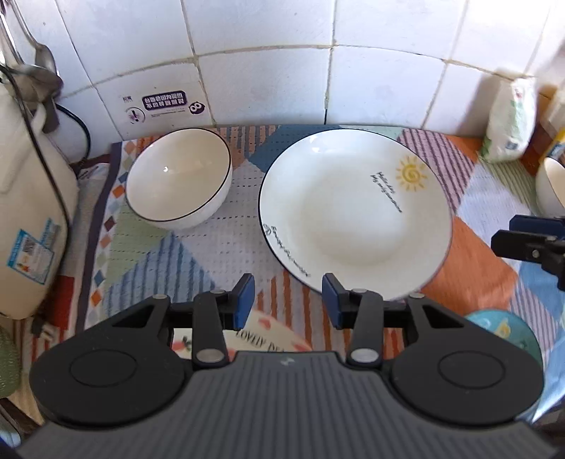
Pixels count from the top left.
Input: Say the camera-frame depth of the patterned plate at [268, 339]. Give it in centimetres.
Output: Maybe 20.4 cm.
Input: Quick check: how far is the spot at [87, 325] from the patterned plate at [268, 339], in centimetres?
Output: roughly 21.4 cm
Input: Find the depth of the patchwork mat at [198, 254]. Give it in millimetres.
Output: Looks like 264 mm.
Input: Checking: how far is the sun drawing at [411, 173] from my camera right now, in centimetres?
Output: The camera is 27.7 cm from the sun drawing at [411, 173].
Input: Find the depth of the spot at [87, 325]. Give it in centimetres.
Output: That's 21.9 cm.
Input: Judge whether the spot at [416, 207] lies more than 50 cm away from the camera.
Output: No
